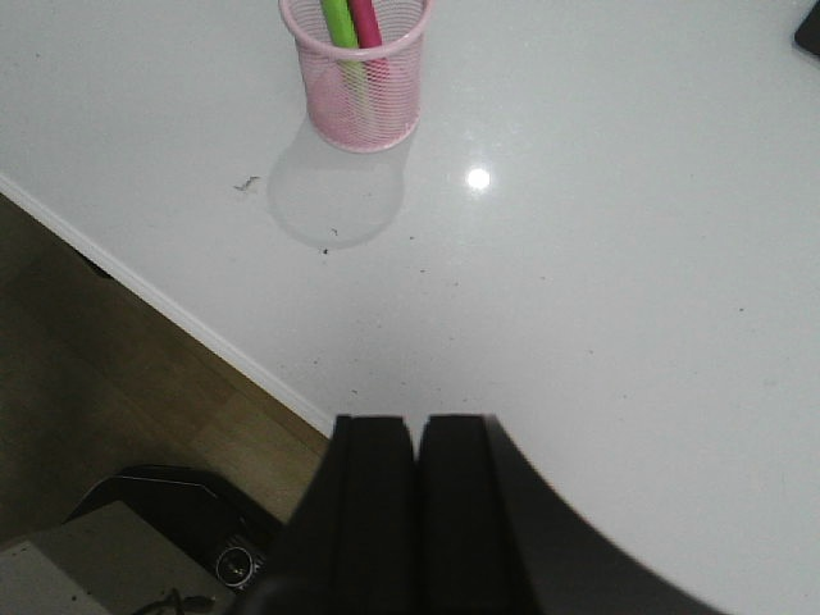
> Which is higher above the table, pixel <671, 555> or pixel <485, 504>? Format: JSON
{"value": "pixel <485, 504>"}
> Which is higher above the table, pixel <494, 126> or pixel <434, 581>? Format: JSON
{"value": "pixel <434, 581>"}
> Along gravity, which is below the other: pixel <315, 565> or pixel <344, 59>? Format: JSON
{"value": "pixel <344, 59>"}
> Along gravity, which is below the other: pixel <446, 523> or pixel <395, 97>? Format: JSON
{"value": "pixel <395, 97>"}
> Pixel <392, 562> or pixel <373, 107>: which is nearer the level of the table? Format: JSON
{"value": "pixel <373, 107>"}
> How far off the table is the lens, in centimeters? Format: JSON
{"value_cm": 37.9}
